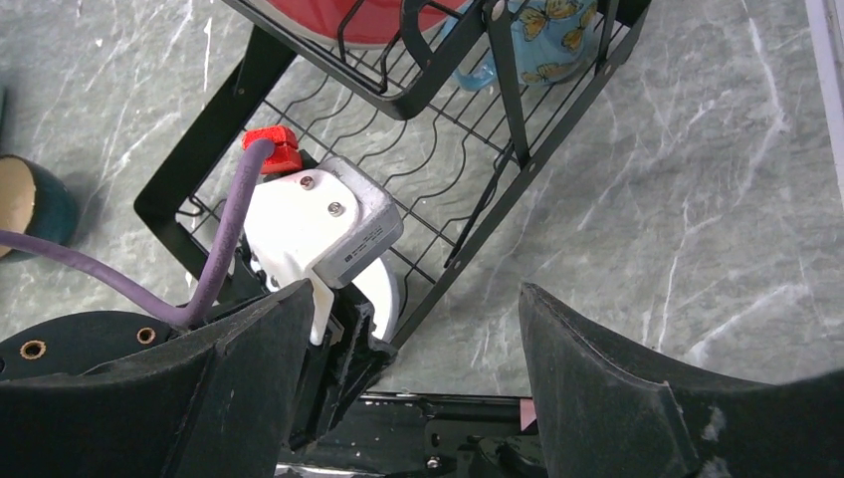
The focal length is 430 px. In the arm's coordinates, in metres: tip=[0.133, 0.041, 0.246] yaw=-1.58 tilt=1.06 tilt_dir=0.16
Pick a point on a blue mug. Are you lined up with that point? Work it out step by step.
Blue mug: at (552, 29)
Going straight down, the gripper lands at: (506, 303)
Gap right in the image ≈ 0.051 m
Gap up in the image ≈ 0.186 m
Image right, in the arm's axes = (cos(yaw), sin(yaw)) = (cos(-1.58), sin(-1.58)) = (-0.009, -1.000)
Image up, in the arm's axes = (-sin(yaw), cos(yaw)) = (1.000, -0.009)
Move = gap right × image right + gap up × image up = 0.051 × (-0.009, -1.000) + 0.186 × (1.000, -0.009) = (0.186, -0.053) m
Goal = tip + move = (0.133, 0.041) + (0.186, -0.053) = (0.319, -0.012) m
Distance to move = √(0.186² + (-0.053)²) = 0.193 m
Lined up (within 0.02 m)? 0.193 ≥ 0.02, so no
